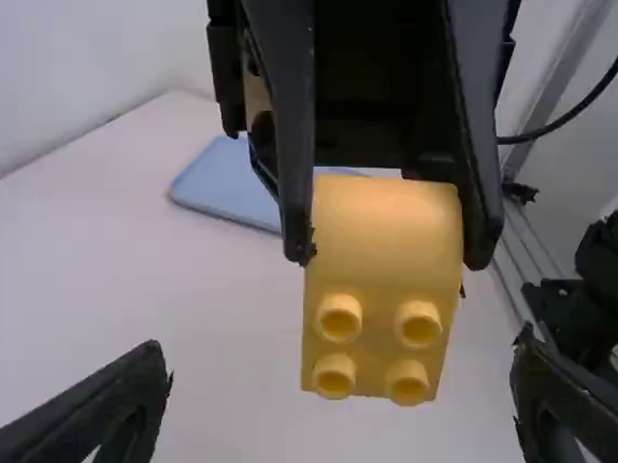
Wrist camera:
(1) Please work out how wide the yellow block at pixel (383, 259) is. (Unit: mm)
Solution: 31 millimetres
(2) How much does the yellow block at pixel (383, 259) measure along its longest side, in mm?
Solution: 49 millimetres
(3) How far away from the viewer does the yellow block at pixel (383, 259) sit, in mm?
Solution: 83 millimetres
